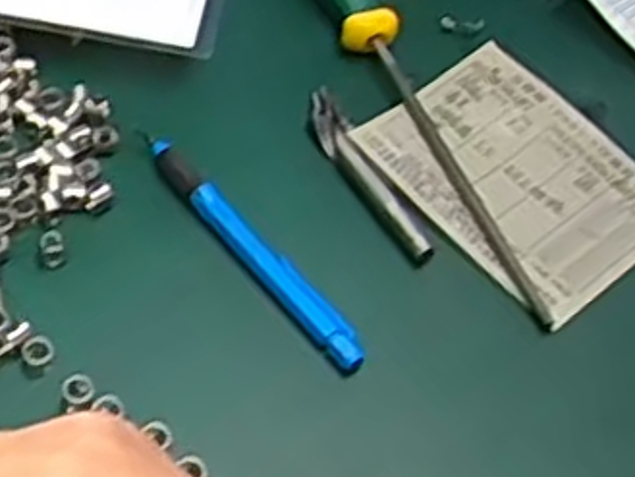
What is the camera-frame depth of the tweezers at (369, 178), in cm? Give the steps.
Edges: (309, 95), (424, 263)
Real size parallel to the image plane ≈ 8.0 cm
Size in the image = √((424 − 309)² + (263 − 95)²) = 204 px
Focal length ≈ 1210 px
Depth = focal length × real size / size in the image = 1210 × 8.0 / 204 = 47.5 cm
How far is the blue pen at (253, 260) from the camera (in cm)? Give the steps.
Edges: (151, 139), (361, 366)
Real size parallel to the image plane ≈ 11.3 cm
Size in the image = √((361 − 151)² + (366 − 139)²) = 309 px
Depth = focal length × real size / size in the image = 1210 × 11.3 / 309 = 44.2 cm
